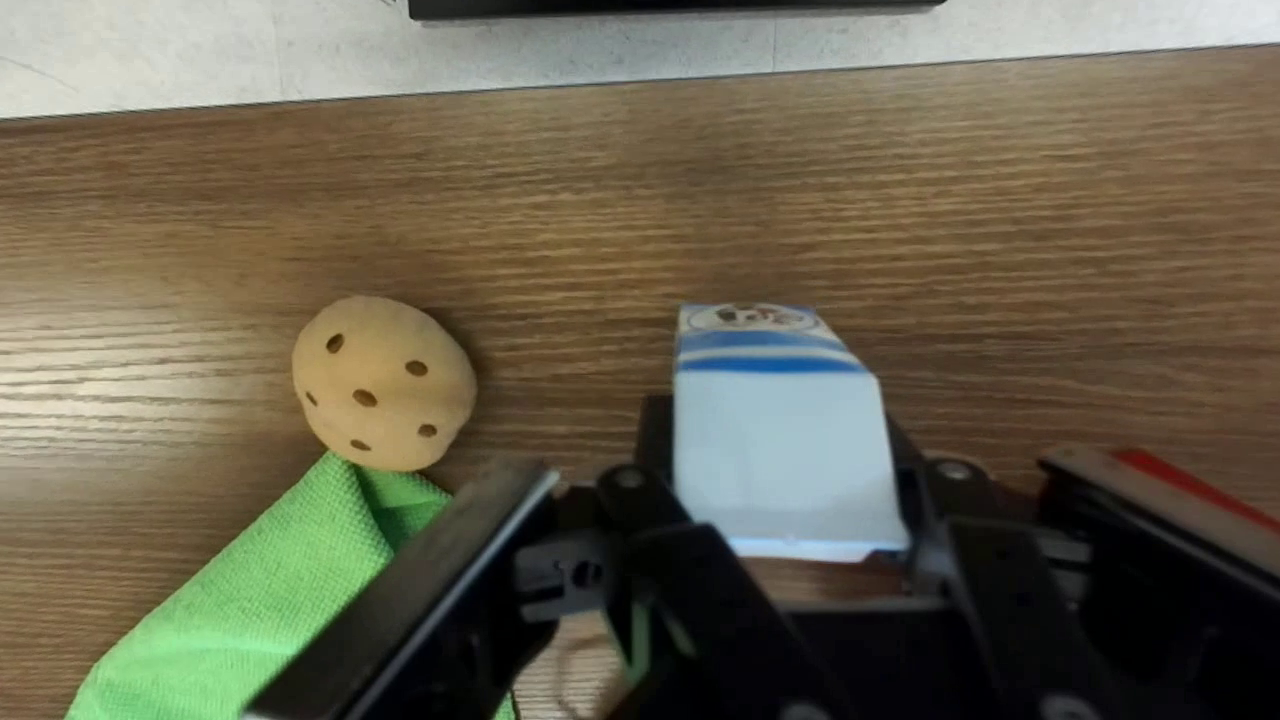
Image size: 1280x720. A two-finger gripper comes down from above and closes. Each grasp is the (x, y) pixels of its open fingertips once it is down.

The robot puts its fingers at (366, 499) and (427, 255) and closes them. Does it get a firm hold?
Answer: No

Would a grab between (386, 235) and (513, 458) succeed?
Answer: No

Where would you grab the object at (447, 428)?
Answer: [[329, 267], [457, 486]]

